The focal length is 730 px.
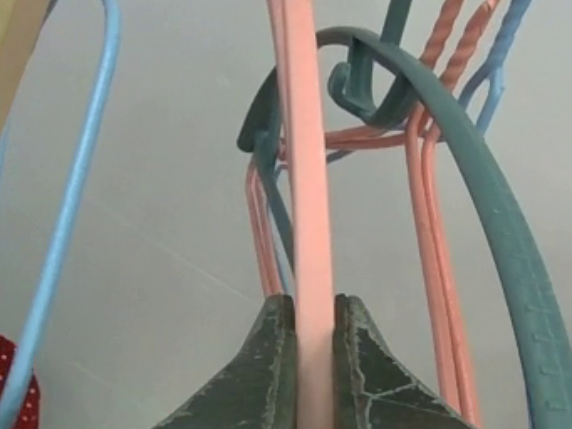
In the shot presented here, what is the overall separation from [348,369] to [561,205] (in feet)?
1.61

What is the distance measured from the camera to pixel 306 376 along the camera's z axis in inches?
3.97

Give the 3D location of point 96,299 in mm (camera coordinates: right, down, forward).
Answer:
(-175, 79, 684)

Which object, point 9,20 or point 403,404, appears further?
point 9,20

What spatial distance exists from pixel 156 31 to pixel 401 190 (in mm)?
252

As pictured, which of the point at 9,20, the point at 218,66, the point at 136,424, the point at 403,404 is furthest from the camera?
the point at 136,424

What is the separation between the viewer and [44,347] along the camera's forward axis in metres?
0.71

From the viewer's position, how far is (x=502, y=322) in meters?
0.56

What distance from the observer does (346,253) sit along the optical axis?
0.60m

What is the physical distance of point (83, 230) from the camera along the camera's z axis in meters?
0.68

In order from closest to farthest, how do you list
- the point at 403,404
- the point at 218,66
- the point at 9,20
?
the point at 403,404 < the point at 9,20 < the point at 218,66

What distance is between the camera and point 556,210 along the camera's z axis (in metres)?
0.55

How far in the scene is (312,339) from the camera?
0.12 metres

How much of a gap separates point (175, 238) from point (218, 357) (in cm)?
11.3

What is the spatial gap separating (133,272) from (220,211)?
0.10m

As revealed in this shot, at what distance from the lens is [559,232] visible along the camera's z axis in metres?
0.55

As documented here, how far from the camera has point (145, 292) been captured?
66.8cm

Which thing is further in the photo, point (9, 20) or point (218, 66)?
point (218, 66)

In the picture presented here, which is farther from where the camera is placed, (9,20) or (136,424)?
(136,424)

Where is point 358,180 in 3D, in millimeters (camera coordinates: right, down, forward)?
(60, -28, 589)

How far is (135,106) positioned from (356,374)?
0.58 m

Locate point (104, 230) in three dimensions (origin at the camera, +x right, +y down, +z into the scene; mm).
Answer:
(-164, 15, 672)

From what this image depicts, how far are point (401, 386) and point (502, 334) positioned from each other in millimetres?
503
